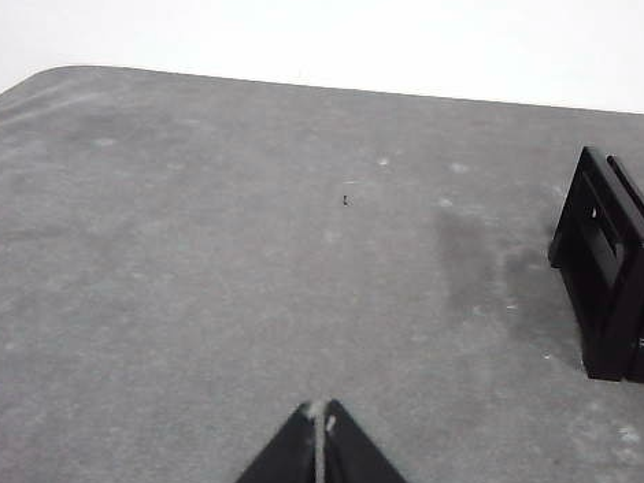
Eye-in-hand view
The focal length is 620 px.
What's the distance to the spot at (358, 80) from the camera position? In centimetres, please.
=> Approximately 72.2 cm.
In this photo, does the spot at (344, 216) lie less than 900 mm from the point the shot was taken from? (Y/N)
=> Y.
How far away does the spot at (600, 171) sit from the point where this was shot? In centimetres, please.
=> Approximately 34.3 cm.
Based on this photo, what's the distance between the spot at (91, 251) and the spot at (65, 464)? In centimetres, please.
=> Approximately 16.8 cm.
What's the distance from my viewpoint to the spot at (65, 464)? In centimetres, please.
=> Approximately 24.9 cm.
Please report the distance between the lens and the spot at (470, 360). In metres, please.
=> Approximately 0.322 m.
